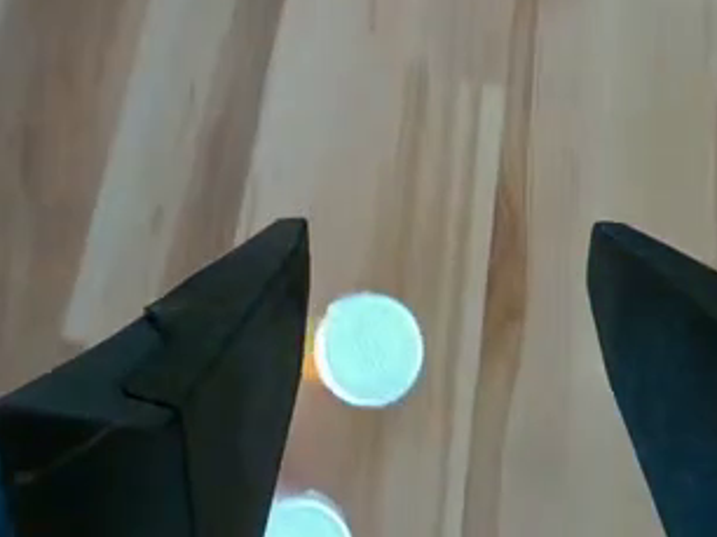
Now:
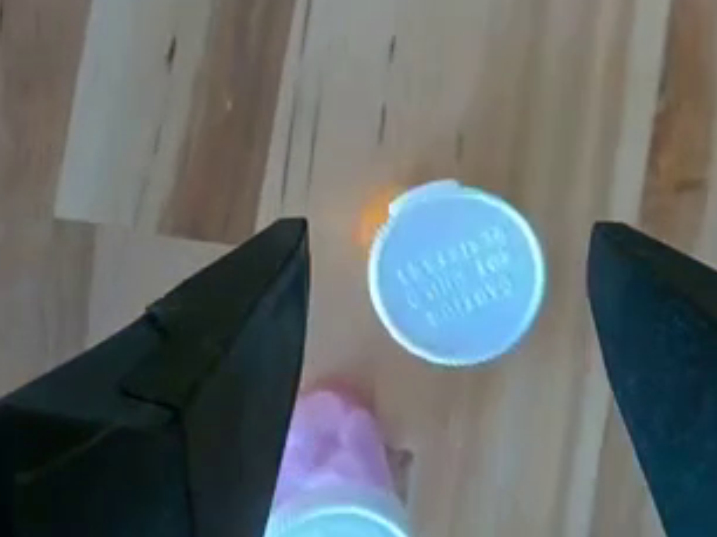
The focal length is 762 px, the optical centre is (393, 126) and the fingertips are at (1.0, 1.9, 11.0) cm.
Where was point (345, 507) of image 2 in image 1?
[303, 500]
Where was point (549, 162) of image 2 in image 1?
[421, 298]
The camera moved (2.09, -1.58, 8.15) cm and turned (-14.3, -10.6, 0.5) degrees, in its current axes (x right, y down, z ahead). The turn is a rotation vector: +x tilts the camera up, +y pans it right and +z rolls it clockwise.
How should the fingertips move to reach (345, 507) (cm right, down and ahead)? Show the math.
In image 1: (303, 500)
Lens distortion: small
Corrected for the turn = (303, 500) rotated by (14.3, 10.6, -0.5) degrees = (449, 285)
Parallax in y = 285 - 507 = -222 px
Pixels from centre = 285 - 126 = 159 px
Depth = (focal length · move down - pixels from centre · move ahead) / parallax = (762 · (-1.58) - 159 · 8.15) / (-222) = (-1203.96 - 1295.85) / (-222) = -2499.81 / (-222) = 11.3 cm
Right of the camera = (x - centre x) · depth / focal length = (345 - 393) · 11.3 / 762 = -0.7 cm
Down from the camera = (y - centre y) · depth / focal length = (507 - 126) · 11.3 / 762 = 5.7 cm
From the fingertips = (right, down, depth) - fingertips = (-0.7, 5.7, 11.3) - (1.0, 1.9, 11.0) = (-1.7, 3.8, 0.3) cm
If I closed now, would that point be between the fingertips? no
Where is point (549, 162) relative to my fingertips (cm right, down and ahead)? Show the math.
In image 1: (421, 298)
Lens distortion: small
Corrected for the turn = (421, 298) rotated by (14.3, 10.6, -0.5) degrees = (564, 105)
Parallax in y = 105 - 162 = -57 px
Pixels from centre = 105 - 126 = -21 px
Depth = (focal length · move down - pixels from centre · move ahead) / parallax = (762 · (-1.58) - (-21) · 8.15) / (-57) = (-1203.96 - (-171.15)) / (-57) = -1032.81 / (-57) = 18.1 cm
Right of the camera = (x - centre x) · depth / focal length = (549 - 393) · 18.1 / 762 = 3.7 cm
Down from the camera = (y - centre y) · depth / focal length = (162 - 126) · 18.1 / 762 = 0.9 cm
From the fingertips = (right, down, depth) - fingertips = (3.7, 0.9, 18.1) - (1.0, 1.9, 11.0) = (2.7, -1.0, 7.1) cm
If I closed now, would that point be between the fingertips? no
